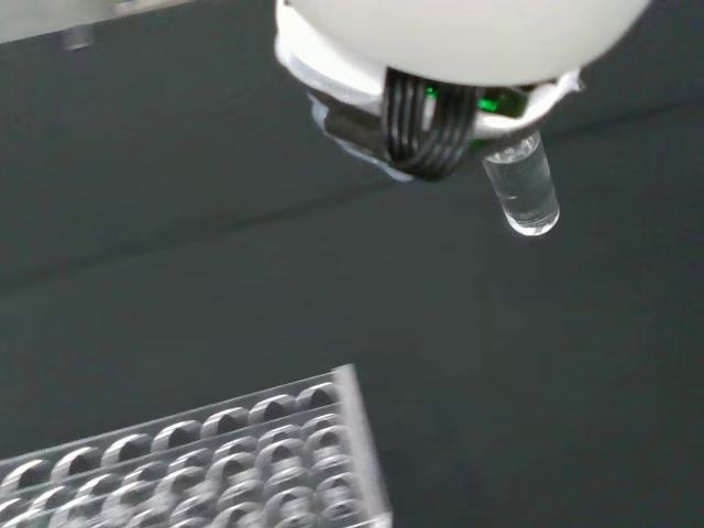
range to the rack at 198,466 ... 0.390 m.
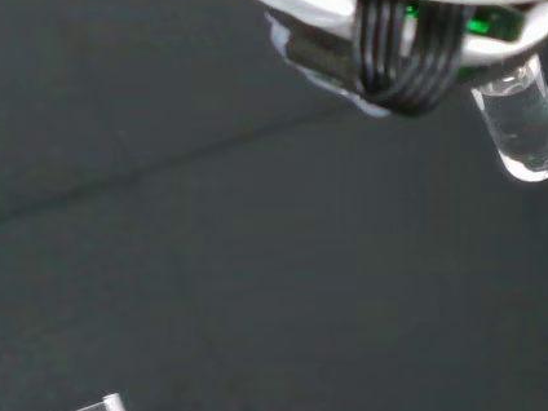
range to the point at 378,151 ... 0.538 m.
